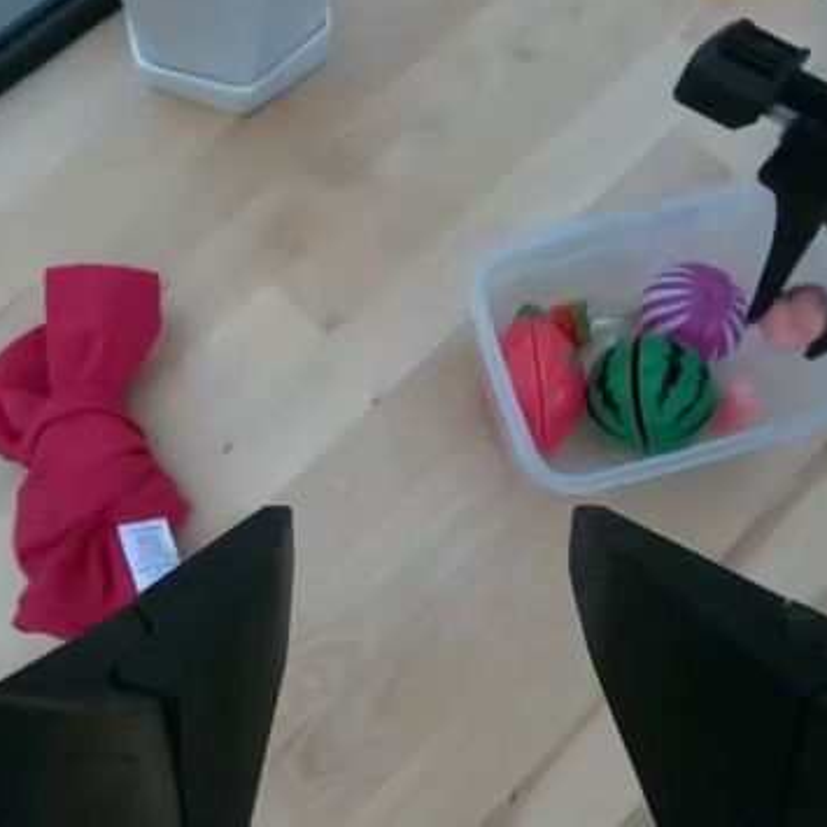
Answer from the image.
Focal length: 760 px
Is the gripper currently to the right of the purple ball, so that it must move left? Yes or no?
Answer:
no
Approach-axis distance from fingertips to the purple ball, please. In m, please. Roughly is fine. Reply in plain English.
Answer:
Looking down the gripper's axis, the fingertips are behind the purple ball by 0.29 meters.
